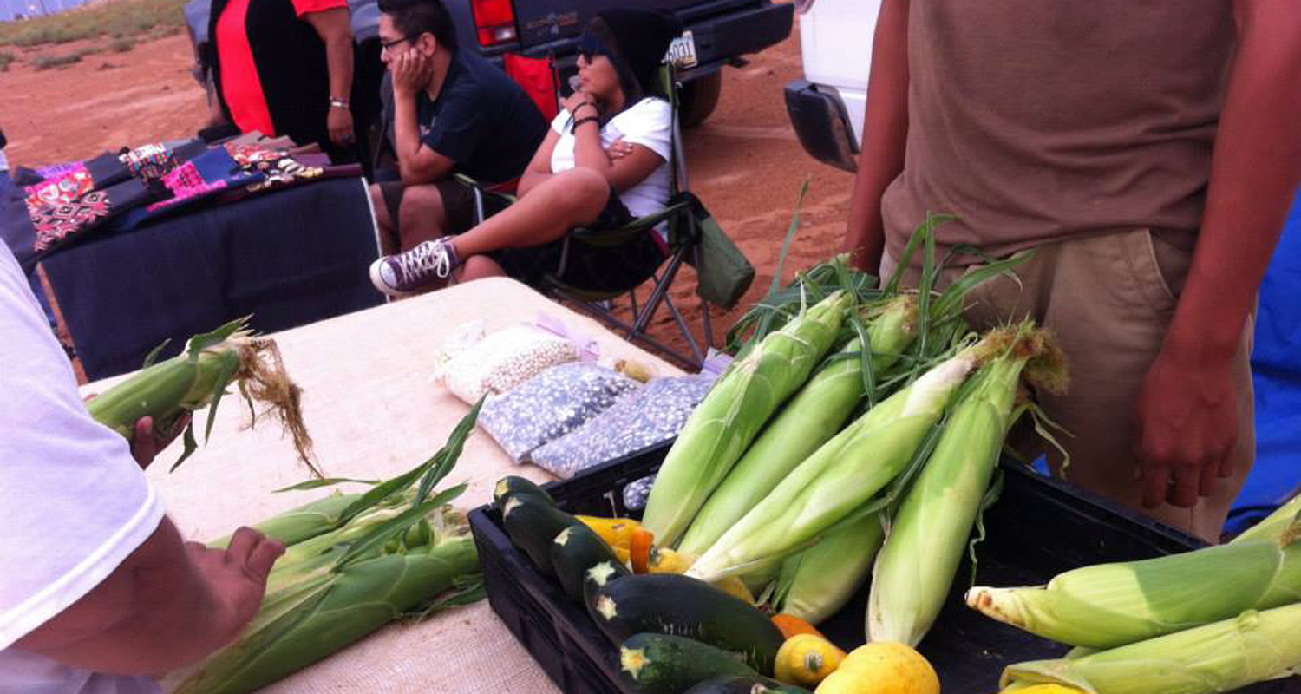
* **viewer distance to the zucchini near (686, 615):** 1.1 meters.
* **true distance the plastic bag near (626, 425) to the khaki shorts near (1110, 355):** 0.4 meters.
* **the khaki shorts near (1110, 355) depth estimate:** 1.4 meters.
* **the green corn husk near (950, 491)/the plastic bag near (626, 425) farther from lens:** The plastic bag.
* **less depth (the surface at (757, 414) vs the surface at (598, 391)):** The surface at (757, 414).
